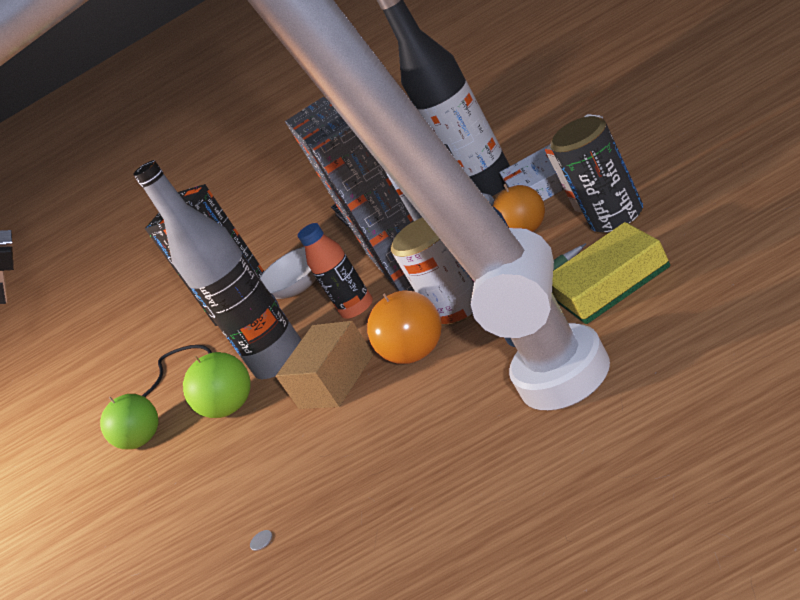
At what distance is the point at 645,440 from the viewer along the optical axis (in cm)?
96.2

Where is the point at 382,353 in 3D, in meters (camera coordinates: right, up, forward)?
(-0.019, -0.059, 1.223)

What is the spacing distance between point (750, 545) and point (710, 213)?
0.472 metres

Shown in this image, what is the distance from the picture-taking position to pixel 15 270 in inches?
89.90

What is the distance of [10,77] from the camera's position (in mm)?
3669

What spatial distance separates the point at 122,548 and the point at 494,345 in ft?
1.555

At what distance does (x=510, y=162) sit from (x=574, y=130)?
0.314m

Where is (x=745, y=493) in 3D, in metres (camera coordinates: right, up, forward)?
(0.269, -0.151, 0.859)

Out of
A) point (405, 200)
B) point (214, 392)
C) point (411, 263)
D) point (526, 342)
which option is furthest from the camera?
point (405, 200)

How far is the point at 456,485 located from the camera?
1038mm

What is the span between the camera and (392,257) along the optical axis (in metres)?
1.354

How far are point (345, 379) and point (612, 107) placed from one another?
56.5 cm

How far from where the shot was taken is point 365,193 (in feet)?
4.308

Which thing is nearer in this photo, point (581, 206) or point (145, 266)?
point (581, 206)

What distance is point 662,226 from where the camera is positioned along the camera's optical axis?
122.0 centimetres

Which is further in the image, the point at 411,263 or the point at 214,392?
the point at 214,392

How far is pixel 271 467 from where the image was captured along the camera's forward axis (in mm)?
1218
